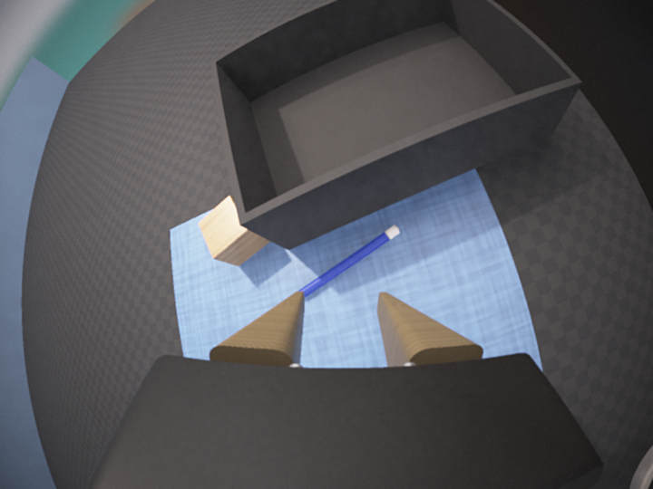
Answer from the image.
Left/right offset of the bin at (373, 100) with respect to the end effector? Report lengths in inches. 1.6 inches to the right.
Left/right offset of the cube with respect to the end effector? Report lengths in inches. 3.4 inches to the left.
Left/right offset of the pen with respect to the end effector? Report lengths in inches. 0.5 inches to the right.
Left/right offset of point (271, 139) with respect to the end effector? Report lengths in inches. 2.5 inches to the left.
